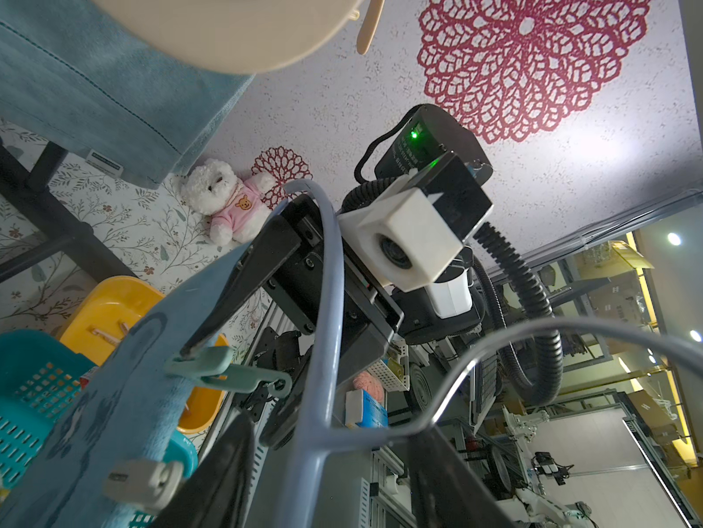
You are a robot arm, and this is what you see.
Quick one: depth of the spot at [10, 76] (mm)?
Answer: 225 mm
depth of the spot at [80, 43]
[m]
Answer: 0.230 m
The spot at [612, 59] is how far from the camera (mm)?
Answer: 596 mm
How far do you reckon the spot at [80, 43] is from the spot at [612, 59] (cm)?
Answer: 83.7 cm
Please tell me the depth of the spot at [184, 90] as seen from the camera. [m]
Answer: 0.268 m
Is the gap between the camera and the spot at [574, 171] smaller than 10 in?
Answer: nope
